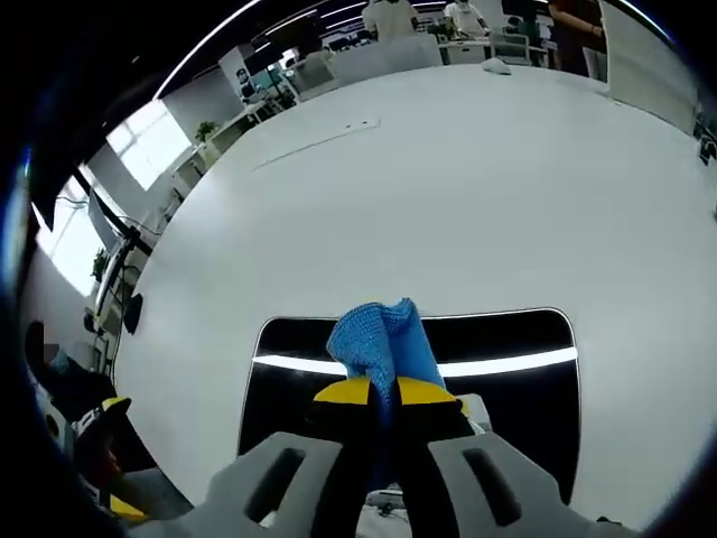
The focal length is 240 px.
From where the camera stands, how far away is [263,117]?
3052 mm

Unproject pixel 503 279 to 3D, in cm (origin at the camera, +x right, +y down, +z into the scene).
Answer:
(9.0, 0.5, 14.4)

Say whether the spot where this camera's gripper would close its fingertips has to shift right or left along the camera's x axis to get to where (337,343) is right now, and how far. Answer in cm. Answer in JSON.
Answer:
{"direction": "left", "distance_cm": 2.9}

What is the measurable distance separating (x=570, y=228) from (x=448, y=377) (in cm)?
15.7

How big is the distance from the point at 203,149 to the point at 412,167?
13.958 ft

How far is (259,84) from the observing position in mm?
2576

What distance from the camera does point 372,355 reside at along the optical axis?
0.334 feet

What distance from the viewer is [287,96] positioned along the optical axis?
286.5 centimetres

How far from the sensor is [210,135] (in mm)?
2956

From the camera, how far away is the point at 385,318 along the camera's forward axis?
0.113 meters

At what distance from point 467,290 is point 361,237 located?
102 mm

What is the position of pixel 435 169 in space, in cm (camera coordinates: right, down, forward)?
(6.7, -11.0, 22.8)

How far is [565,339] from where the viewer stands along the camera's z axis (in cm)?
10.4

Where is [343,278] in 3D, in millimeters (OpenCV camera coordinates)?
(-23, 5, 188)

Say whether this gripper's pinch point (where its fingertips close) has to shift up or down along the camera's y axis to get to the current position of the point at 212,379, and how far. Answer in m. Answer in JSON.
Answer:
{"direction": "down", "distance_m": 0.049}

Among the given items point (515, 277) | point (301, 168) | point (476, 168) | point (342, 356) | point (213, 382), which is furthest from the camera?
point (301, 168)

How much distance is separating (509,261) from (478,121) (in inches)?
9.90

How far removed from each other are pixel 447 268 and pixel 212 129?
193.22 inches

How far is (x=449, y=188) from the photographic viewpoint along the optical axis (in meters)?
0.205

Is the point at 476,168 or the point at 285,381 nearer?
the point at 285,381

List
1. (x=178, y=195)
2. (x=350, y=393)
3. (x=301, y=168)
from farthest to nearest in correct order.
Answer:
(x=178, y=195) > (x=301, y=168) > (x=350, y=393)

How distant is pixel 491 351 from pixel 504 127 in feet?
0.989

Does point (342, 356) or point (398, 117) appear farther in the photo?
point (398, 117)

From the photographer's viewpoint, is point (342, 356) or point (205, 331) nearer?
point (342, 356)

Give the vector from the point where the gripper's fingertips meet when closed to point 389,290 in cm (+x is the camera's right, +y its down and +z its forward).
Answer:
(0.1, -4.2, 4.1)

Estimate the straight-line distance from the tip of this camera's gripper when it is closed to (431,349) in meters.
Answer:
0.027

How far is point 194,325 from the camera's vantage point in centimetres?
22.3
